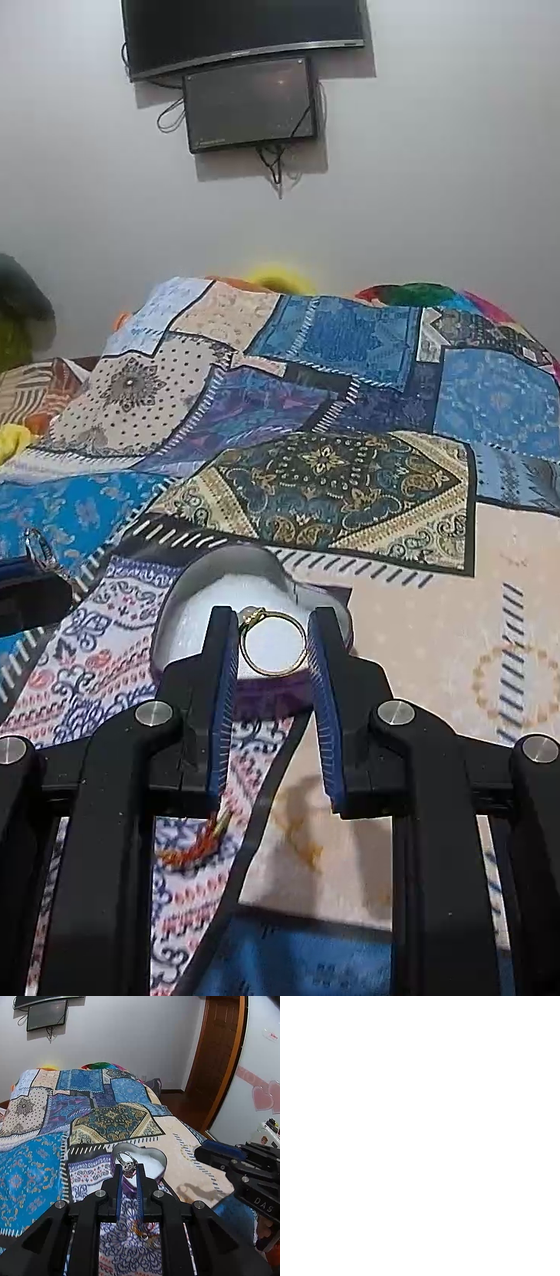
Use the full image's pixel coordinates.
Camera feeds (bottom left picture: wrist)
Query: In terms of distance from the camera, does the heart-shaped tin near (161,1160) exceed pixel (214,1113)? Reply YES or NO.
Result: NO.
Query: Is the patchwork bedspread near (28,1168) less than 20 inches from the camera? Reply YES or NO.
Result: YES.
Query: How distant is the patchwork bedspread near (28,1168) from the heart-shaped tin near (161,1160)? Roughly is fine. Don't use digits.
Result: Eleven inches.
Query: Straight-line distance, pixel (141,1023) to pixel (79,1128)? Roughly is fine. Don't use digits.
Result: Sixty-two inches.
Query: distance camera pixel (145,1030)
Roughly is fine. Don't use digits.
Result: Forty-nine inches.
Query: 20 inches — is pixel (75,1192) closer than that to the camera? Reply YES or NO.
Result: YES.
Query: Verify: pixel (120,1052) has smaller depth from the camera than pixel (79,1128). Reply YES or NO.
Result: NO.
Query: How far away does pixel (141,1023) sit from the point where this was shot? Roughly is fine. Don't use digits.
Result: Forty-five inches.
